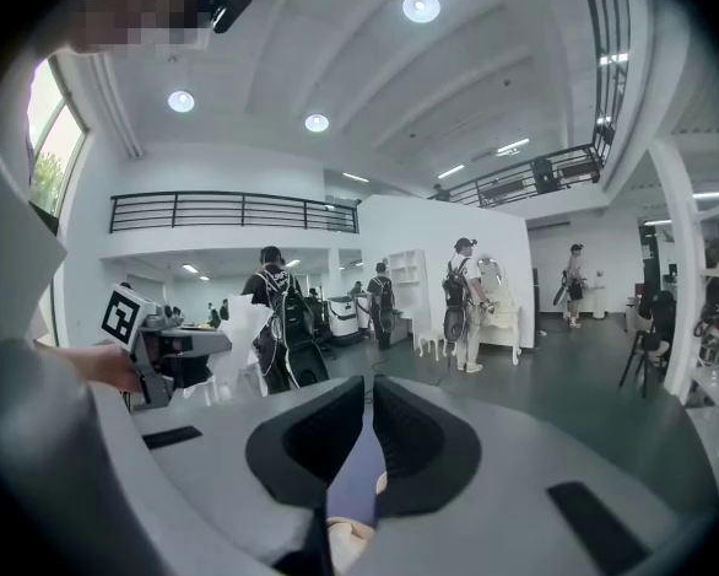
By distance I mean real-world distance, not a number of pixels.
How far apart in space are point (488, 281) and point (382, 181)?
16.908 feet

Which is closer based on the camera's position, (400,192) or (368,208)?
(368,208)

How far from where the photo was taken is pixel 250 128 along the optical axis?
3.688m

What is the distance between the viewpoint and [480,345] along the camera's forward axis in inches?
111.78

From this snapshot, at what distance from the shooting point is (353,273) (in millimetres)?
7863

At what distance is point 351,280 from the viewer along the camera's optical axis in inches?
308.55

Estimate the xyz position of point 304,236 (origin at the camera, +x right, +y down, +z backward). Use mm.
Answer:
(-1325, -1236, -4304)

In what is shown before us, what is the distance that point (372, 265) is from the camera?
4725 mm

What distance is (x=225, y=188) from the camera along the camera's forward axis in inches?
137.58

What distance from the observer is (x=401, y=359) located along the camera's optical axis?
115.97 inches

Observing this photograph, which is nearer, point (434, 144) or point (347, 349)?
point (347, 349)

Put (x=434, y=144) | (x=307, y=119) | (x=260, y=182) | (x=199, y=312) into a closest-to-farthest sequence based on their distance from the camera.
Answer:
(x=307, y=119), (x=260, y=182), (x=434, y=144), (x=199, y=312)

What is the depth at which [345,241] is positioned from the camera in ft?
15.948

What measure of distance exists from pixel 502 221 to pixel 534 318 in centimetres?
159.3

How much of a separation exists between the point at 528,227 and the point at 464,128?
3702mm

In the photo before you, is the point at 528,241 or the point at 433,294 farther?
the point at 433,294

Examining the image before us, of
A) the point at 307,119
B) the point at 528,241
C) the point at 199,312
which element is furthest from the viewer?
the point at 199,312

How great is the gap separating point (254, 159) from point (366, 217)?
337.1 centimetres

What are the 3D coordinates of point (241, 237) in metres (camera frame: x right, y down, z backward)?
(-2.551, -1.062, -3.560)

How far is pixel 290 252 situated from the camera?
4.464 meters

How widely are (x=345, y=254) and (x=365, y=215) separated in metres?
1.331

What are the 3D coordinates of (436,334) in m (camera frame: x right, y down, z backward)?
(1.204, 0.745, -2.742)

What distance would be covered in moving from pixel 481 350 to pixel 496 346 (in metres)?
0.306
